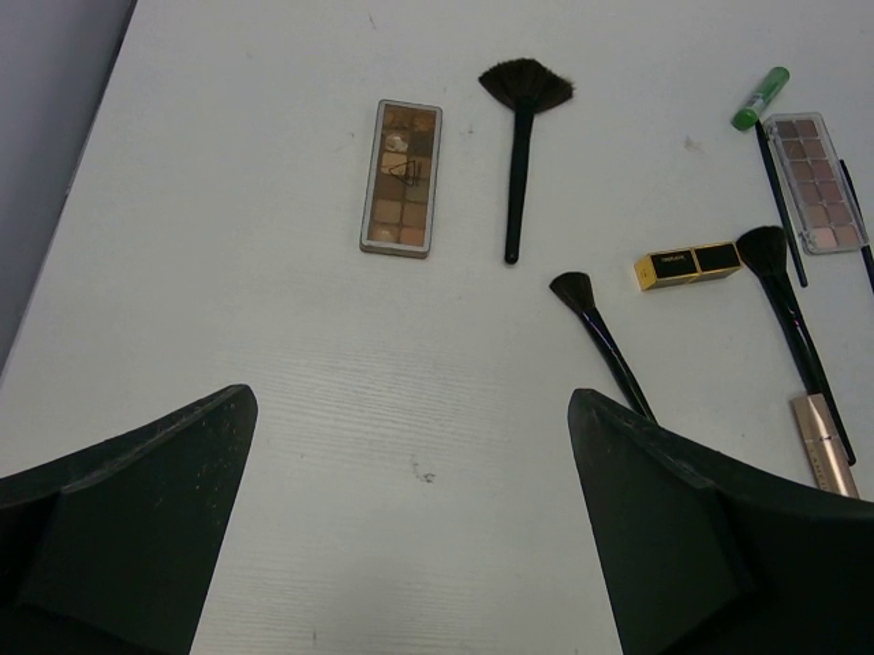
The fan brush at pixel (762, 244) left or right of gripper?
right
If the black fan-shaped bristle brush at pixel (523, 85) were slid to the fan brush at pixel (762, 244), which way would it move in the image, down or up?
down
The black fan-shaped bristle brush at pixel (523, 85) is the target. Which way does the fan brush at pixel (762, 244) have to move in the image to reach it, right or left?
left
